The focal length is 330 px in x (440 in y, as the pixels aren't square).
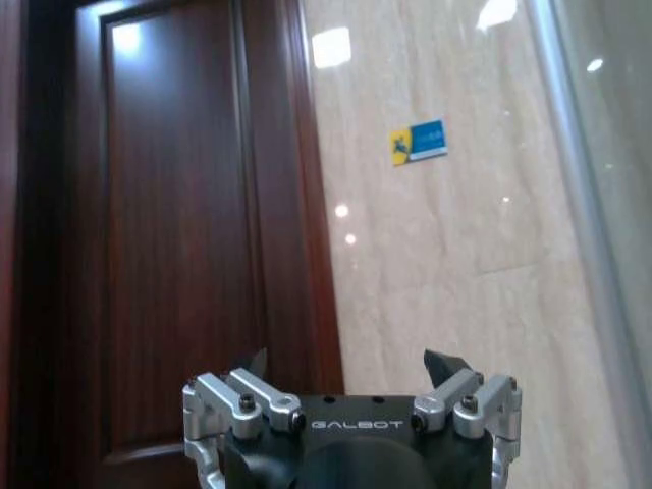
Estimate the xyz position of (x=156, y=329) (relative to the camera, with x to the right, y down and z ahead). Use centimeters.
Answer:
(-44.4, 15.8, 85.5)

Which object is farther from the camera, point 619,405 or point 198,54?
point 198,54

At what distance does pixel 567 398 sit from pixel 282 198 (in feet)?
2.340

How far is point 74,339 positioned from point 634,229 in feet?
4.200

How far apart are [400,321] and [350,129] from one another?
345 mm

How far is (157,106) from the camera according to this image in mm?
951

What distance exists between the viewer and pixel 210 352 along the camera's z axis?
83.3 cm

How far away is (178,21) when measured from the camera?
0.987 metres

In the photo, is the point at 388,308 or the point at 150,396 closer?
the point at 388,308

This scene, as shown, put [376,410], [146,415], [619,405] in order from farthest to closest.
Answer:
[146,415], [619,405], [376,410]

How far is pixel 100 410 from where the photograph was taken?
837mm

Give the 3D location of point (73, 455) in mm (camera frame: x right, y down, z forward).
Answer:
(-636, 392, 824)

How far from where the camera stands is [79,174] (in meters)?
0.941

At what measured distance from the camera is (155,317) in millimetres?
860

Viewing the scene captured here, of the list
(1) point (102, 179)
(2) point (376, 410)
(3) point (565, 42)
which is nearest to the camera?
(2) point (376, 410)

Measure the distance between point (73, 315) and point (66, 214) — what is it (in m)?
0.217

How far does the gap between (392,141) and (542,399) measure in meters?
0.512

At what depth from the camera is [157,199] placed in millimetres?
907

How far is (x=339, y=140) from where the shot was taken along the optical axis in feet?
2.517

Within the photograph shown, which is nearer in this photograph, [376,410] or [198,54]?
[376,410]

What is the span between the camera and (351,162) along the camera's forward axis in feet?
2.488

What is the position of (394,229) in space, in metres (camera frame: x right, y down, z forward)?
(0.148, -0.031, 0.730)

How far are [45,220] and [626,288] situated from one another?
1349 millimetres
